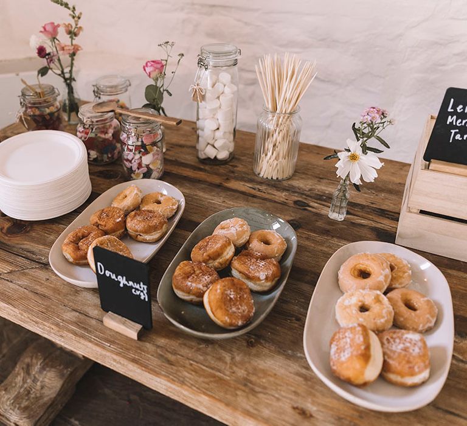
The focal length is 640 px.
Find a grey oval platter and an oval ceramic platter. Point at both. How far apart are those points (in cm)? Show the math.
Grey oval platter: pixel (262, 300), depth ~ 103.7 cm
Oval ceramic platter: pixel (329, 325), depth ~ 99.8 cm
Gap in the image plane ~ 10.8 cm
Depth gap = 103.7 - 99.8 = 3.9 cm
Distance = sqrt(gap in the image plane**2 + depth gap**2) = sqrt(10.8**2 + 3.9**2) = 11.5 cm
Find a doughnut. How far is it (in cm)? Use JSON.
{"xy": [356, 355], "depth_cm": 89.0}
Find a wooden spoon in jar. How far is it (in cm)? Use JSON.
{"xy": [134, 113], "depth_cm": 130.3}
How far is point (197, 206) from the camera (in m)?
1.31
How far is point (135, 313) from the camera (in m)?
0.99
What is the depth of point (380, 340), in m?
0.93
